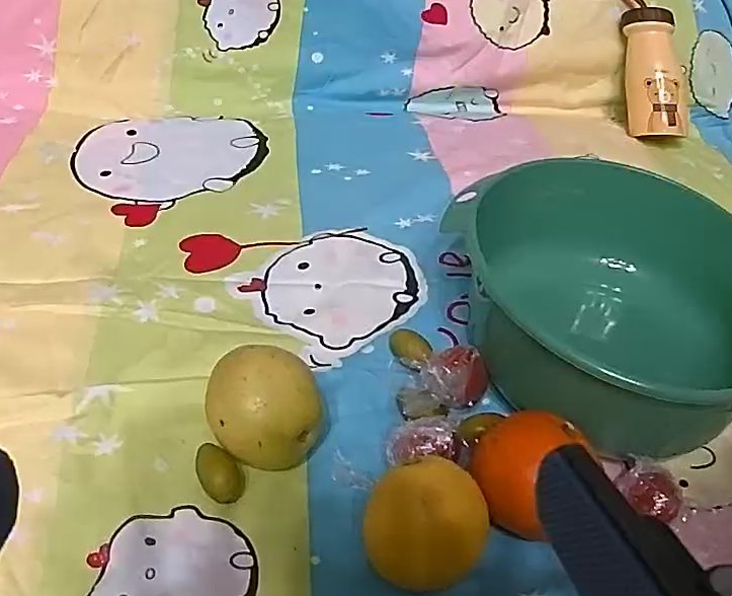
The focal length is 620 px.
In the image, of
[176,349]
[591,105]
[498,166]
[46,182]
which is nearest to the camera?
[176,349]

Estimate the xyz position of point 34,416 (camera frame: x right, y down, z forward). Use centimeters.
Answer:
(-17.2, 6.4, 28.9)

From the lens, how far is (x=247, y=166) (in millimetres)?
489

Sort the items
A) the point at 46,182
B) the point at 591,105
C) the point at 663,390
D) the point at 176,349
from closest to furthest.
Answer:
the point at 663,390, the point at 176,349, the point at 46,182, the point at 591,105

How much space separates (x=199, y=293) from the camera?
374 mm

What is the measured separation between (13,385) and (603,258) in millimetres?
388

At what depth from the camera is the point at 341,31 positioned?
58.1cm

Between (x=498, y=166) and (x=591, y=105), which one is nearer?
(x=498, y=166)

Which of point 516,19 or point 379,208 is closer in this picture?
point 379,208

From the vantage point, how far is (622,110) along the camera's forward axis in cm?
64.6

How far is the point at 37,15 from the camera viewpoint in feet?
1.667

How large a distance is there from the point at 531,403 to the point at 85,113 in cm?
47.8

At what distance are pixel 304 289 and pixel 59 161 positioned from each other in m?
0.258

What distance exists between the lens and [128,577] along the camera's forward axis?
234mm

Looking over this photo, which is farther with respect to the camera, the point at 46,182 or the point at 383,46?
the point at 383,46

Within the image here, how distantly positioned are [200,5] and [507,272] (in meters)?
0.393

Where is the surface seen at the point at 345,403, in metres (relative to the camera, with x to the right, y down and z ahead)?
(-0.010, 0.056, 0.326)

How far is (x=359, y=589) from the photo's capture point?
24.9cm

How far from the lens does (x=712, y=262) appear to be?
0.376 metres

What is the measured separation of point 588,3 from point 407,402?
0.520 metres

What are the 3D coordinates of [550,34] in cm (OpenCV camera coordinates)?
(20.3, -27.5, 60.1)

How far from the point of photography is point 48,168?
18.08 inches

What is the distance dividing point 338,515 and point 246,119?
1.344 feet
